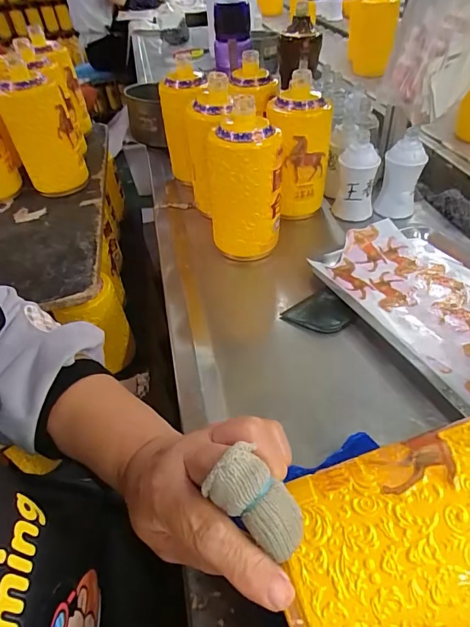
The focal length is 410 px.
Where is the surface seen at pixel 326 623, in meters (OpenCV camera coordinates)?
(0.040, 0.135, 0.177)

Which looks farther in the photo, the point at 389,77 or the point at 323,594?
the point at 389,77

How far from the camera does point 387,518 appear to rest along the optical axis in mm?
188

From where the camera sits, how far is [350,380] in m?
0.78

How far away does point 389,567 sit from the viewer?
0.18m

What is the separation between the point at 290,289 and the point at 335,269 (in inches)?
5.63

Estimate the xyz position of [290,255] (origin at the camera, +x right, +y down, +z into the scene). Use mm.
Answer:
(83, -87, 608)

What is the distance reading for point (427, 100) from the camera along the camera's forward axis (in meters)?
0.50

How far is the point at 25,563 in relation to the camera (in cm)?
21.5

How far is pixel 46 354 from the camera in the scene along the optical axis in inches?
12.08

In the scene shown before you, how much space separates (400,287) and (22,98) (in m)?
0.57

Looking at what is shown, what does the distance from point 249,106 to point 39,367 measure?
341 millimetres

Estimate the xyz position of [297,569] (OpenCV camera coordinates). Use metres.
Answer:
(0.029, 0.117, 0.186)

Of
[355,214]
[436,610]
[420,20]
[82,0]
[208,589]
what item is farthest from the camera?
[82,0]

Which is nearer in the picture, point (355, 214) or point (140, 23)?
point (355, 214)

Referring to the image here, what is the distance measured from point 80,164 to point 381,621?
2.174 ft

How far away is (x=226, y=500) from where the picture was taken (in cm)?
18.1

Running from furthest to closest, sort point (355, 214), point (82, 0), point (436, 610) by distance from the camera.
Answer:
point (82, 0)
point (355, 214)
point (436, 610)

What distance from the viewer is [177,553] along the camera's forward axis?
21.7 centimetres

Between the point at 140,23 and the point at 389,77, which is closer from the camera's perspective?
the point at 389,77

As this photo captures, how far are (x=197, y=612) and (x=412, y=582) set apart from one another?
0.477 ft

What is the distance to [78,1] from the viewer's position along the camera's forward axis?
6.818 ft

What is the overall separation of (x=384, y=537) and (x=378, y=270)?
1.258 feet
